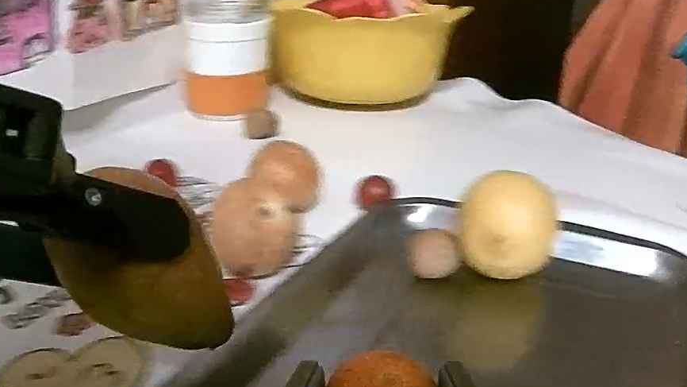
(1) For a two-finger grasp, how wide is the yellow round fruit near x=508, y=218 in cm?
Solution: 5.0
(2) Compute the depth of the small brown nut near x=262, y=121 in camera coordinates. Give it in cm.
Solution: 48.7
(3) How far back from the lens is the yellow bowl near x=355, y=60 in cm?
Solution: 53.3
